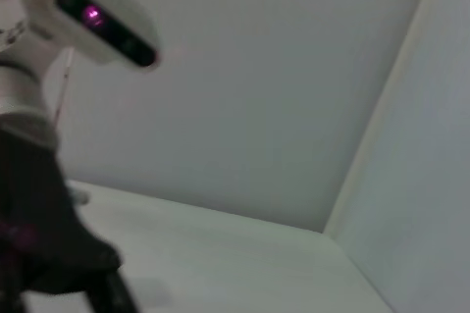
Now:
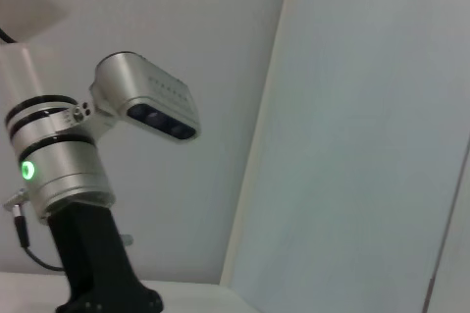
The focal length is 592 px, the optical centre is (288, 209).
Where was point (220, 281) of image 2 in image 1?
[324, 229]
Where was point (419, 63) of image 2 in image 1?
out of view
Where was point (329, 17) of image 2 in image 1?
out of view
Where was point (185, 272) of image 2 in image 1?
[288, 213]
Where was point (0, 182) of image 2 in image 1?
[113, 91]
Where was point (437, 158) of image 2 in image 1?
out of view
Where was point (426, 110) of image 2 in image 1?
out of view
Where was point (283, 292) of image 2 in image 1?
[388, 257]
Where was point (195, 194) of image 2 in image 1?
[311, 133]
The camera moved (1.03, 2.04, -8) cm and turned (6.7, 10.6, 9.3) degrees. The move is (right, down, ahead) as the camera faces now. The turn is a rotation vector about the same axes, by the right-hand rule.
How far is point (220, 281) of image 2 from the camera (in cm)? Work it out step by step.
Same point in image 1: (324, 229)
Lens distortion: small
Without the rotation = (324, 229) rotated by (-6.7, -10.6, -9.3) degrees = (223, 302)
Disparity in y = 302 - 281 = 21 px
Pixels from centre = 302 - 209 = 93 px
Depth = (focal length × move down - pixels from centre × move ahead) / disparity = (592 × 2.04 - 93 × (-8)) / 21 = (1207.68 - (-744)) / 21 = 1951.68 / 21 = 92.9 cm
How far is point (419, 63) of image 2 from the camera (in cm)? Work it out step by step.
Same point in image 1: out of view, so can't triangulate
Depth by eye ≈ 63.2 cm
